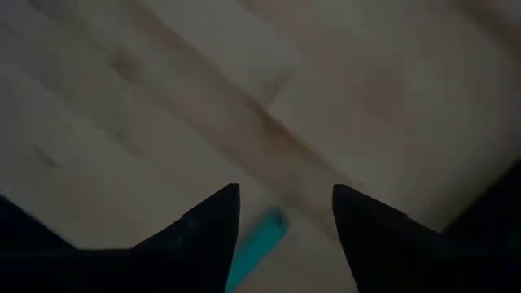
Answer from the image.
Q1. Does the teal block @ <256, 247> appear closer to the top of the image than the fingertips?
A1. No

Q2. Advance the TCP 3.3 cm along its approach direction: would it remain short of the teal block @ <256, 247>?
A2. Yes

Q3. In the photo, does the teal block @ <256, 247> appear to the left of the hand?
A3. Yes

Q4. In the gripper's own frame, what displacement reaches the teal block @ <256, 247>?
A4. Left: 1.7 cm, down: 10.0 cm, forward: 8.2 cm

